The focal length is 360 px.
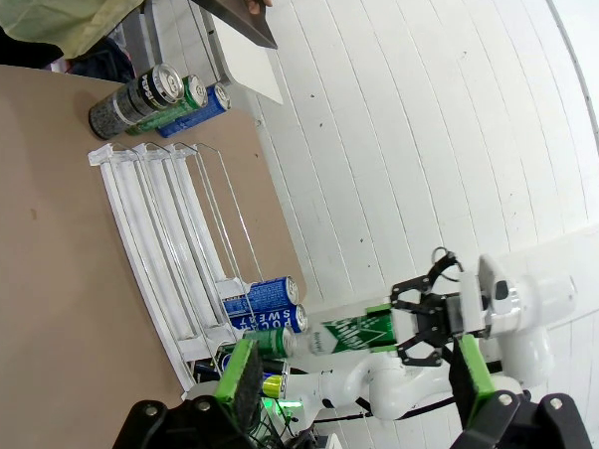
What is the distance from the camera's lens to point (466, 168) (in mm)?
1802

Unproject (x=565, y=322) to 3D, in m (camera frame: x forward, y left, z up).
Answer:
(1.789, -1.697, -0.602)

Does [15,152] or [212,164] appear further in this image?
[212,164]

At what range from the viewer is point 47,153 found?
1.174 ft

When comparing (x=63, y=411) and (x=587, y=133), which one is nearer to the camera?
(x=63, y=411)

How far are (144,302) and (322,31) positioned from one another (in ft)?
6.043

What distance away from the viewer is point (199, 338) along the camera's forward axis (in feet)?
1.587

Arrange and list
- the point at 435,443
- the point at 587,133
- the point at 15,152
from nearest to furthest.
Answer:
the point at 15,152 < the point at 587,133 < the point at 435,443

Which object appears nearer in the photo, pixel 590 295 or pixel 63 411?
pixel 63 411

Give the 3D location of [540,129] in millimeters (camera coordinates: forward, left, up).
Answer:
(1648, -1337, 552)

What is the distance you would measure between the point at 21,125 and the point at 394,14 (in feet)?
6.333

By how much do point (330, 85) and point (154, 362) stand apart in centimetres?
176.6

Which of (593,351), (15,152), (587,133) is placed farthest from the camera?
(593,351)

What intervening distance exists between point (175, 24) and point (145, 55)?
27.3cm

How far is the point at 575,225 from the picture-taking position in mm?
1694

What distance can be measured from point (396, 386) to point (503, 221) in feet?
4.482

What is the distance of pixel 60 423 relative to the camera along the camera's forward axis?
0.274 meters

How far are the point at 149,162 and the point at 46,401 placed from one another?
0.394m

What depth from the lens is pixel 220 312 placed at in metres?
0.602

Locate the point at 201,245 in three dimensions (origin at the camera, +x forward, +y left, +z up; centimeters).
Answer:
(62.5, 17.5, -3.7)

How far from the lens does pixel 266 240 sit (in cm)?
93.8

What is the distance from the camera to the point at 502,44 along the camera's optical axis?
5.241ft

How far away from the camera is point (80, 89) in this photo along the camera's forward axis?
1.404 feet
